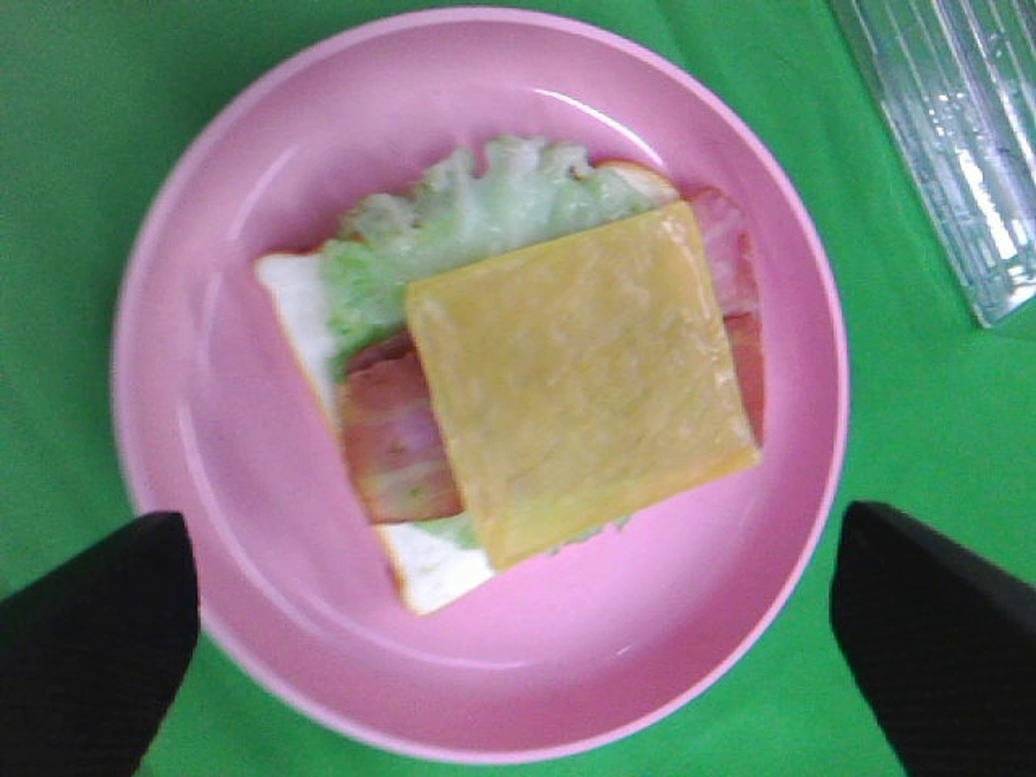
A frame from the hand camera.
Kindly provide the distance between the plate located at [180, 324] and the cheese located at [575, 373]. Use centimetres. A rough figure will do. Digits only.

10

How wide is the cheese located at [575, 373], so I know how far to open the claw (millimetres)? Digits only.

88

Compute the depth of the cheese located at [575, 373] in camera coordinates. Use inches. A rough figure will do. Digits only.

9

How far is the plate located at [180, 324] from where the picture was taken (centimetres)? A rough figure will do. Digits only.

21

